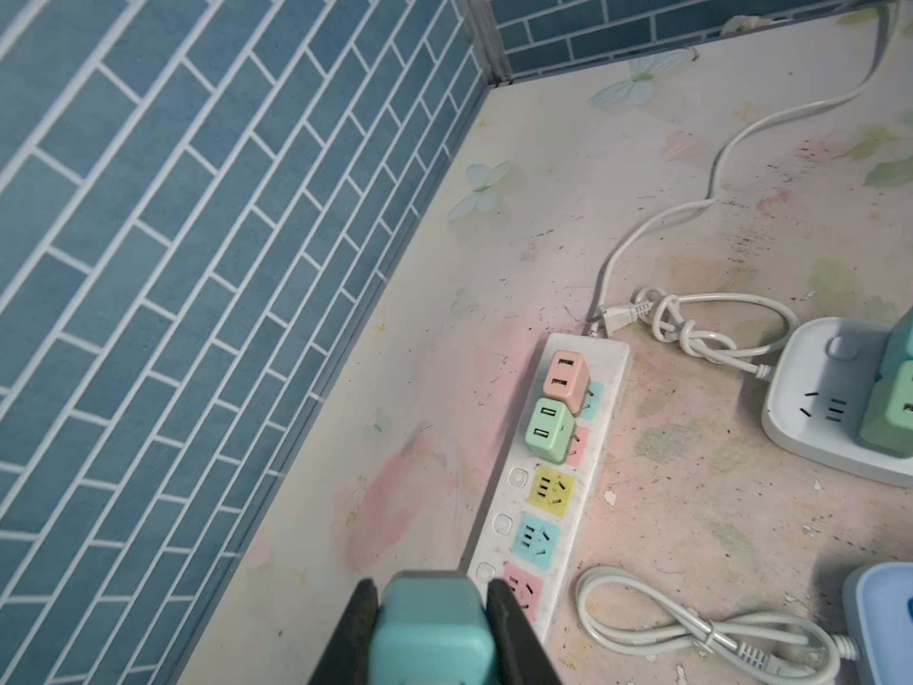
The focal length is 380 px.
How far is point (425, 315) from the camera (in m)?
0.54
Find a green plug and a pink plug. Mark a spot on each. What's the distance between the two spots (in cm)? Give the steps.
Green plug: at (549, 430), depth ≈ 31.6 cm
Pink plug: at (565, 374), depth ≈ 32.7 cm
Offset across the image ≈ 4.6 cm
Depth offset = 32.7 − 31.6 = 1.1 cm
Straight-line distance = √(offset across the image² + depth offset²) = √(4.6² + 1.1²) = 4.7 cm
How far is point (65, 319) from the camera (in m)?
0.34
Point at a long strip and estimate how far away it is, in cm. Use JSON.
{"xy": [610, 380], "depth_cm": 35.0}
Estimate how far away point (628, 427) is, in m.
0.35
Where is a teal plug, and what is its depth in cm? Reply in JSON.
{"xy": [431, 628], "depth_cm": 7.2}
